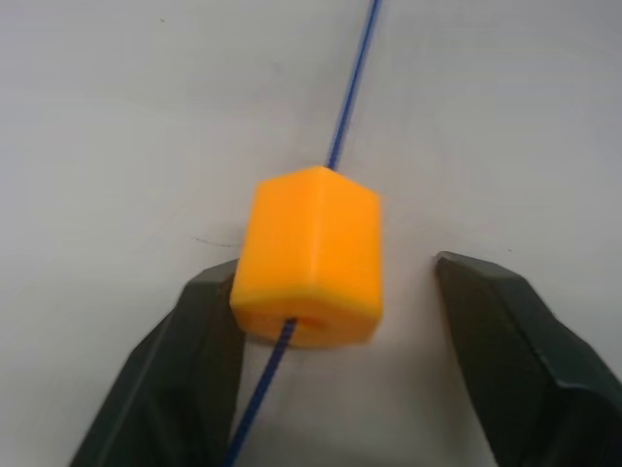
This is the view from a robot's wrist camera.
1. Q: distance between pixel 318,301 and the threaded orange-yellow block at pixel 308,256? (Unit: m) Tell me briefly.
Approximately 0.008 metres.
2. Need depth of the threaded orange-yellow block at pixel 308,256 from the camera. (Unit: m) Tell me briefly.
0.072 metres or so.
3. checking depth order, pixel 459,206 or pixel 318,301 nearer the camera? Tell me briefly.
Pixel 318,301 is closest.
